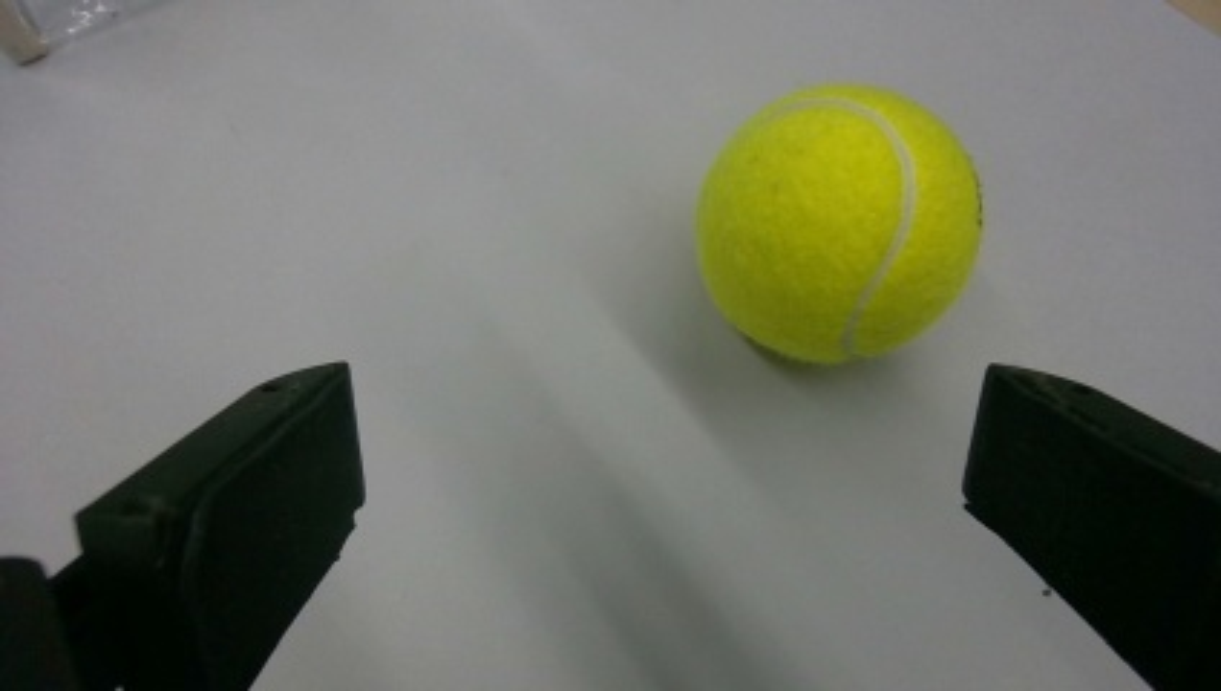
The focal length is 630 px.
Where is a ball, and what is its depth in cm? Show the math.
Pixel: (839, 220)
Edge pixels: (736, 326), (939, 122)
Size in pixels = √((939 - 736)² + (326 - 122)²) = 288 px
Real size ≈ 6.1 cm
Distance from the camera = focal length × real size / size in pixels = 630 × 6.1 / 288 = 13.3 cm
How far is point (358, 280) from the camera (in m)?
0.19
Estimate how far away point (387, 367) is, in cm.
17.6
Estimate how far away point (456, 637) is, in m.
0.15
